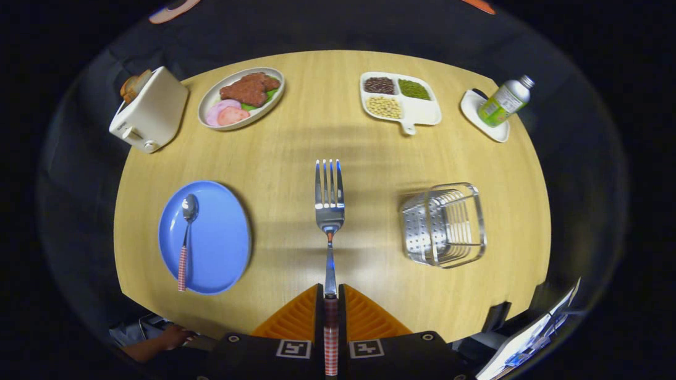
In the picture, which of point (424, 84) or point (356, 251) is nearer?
point (356, 251)

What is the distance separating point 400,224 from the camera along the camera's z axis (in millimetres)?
293

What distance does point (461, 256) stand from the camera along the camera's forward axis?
0.890ft

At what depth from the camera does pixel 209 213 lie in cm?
29.8

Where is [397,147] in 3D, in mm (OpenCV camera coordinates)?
(100, -83, 329)

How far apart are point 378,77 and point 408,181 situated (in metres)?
0.268

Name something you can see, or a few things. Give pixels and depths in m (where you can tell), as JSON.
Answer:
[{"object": "small white dish", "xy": [471, 107], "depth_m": 0.353}, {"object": "green-labelled metal bottle", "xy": [504, 102]}]

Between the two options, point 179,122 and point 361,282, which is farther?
point 179,122

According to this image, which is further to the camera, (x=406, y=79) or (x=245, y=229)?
(x=406, y=79)

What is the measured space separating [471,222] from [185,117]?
683mm

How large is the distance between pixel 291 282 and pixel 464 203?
1.024 feet

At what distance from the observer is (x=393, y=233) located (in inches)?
11.44

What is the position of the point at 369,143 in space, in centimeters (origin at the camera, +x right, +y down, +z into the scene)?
(5.3, -9.0, 33.3)

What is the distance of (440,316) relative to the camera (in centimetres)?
24.7

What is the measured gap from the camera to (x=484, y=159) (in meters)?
0.320

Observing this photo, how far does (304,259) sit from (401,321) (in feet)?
0.661

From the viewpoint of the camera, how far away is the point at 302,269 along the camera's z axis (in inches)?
10.95

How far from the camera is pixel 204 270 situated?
26.8 centimetres
